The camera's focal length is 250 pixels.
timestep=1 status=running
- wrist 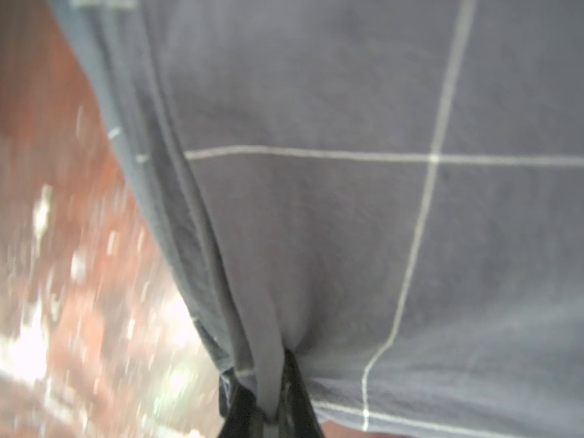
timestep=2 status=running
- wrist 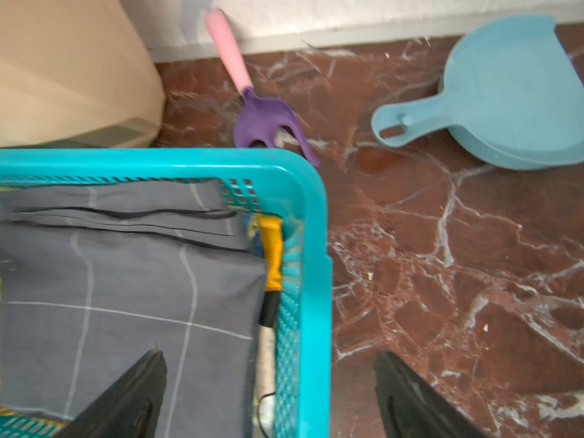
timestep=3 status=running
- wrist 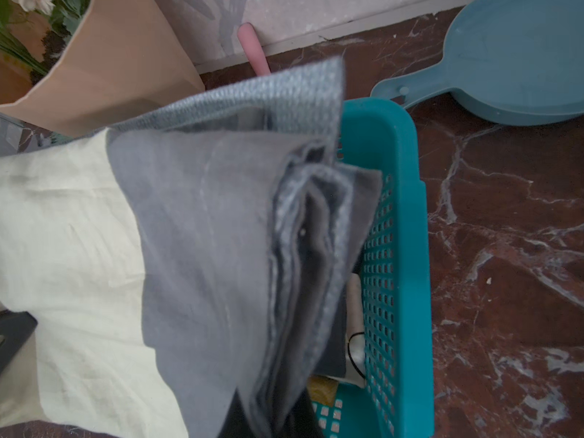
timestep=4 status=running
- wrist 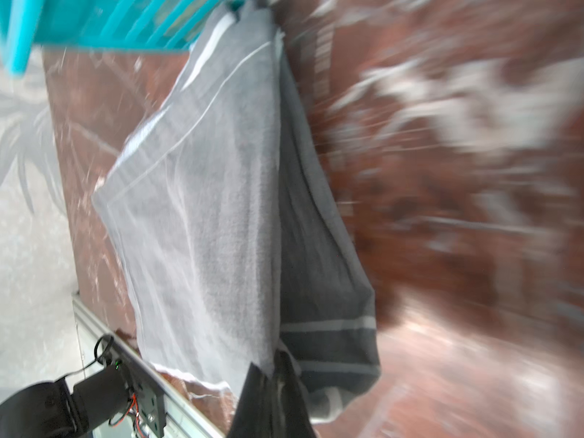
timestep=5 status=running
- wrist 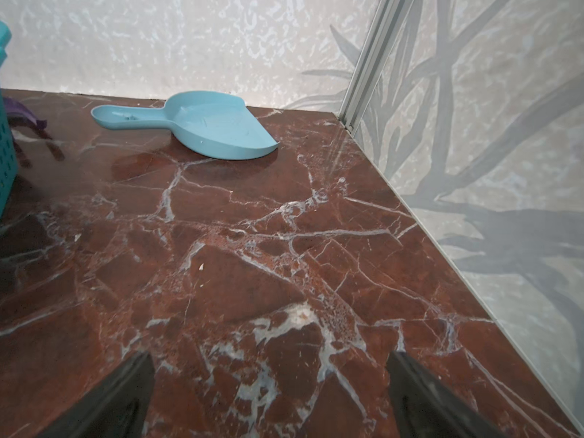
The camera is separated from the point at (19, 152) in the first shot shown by 8 cm.
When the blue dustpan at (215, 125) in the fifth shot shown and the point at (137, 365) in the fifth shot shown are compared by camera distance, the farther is the blue dustpan at (215, 125) in the fifth shot shown.
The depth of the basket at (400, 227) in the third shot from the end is 17 cm.
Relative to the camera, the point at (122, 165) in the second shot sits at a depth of 16 cm.
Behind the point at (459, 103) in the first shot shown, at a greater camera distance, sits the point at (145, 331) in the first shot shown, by 4 cm.
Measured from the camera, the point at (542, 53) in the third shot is 25 cm away.
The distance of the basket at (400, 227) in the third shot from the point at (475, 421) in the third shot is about 19 cm.
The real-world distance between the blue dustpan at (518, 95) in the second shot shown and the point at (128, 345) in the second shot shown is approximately 41 cm.
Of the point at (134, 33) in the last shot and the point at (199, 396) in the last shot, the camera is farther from the point at (134, 33) in the last shot.
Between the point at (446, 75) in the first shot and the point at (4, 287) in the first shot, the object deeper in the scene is the point at (4, 287) in the first shot.
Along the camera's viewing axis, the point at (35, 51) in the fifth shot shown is 30 cm out.
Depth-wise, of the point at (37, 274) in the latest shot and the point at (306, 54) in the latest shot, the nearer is the point at (37, 274) in the latest shot.
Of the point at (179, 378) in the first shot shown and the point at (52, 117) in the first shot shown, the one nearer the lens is the point at (52, 117) in the first shot shown.
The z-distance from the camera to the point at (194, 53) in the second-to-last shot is 16 cm.
